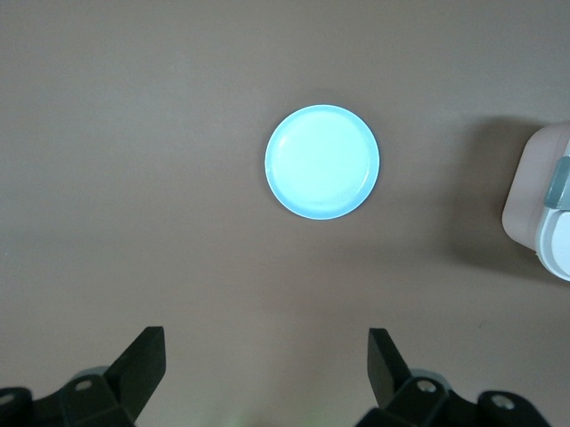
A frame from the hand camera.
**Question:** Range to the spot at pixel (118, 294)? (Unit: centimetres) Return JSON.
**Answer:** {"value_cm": 64.2}

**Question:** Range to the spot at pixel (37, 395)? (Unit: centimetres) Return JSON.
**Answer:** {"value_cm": 68.9}

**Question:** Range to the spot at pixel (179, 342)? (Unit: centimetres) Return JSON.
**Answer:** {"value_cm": 65.5}

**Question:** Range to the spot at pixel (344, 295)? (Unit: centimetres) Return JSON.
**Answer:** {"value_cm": 62.3}

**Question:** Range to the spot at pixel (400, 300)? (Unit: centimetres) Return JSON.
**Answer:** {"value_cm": 61.9}

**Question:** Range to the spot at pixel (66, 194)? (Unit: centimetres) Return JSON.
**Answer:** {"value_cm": 61.2}

